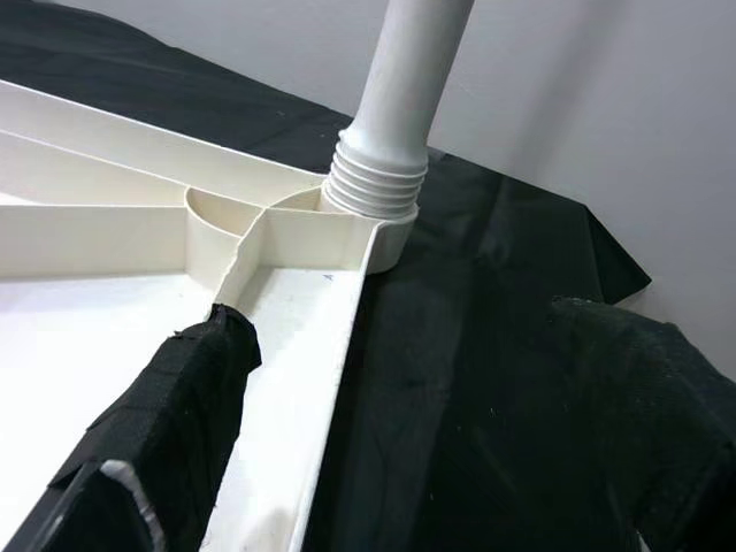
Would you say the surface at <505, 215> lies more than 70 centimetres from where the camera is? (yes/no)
No.
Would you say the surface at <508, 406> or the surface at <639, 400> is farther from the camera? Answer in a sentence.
The surface at <508, 406> is further away.
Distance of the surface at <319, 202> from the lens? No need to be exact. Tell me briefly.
Roughly 29 centimetres from the viewpoint.
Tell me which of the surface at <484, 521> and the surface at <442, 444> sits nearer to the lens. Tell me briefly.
Going with the surface at <484, 521>.
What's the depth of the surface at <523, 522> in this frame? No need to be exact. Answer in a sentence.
I'd estimate 18 centimetres.
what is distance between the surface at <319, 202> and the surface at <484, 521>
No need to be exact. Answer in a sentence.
It comes to 19 centimetres.
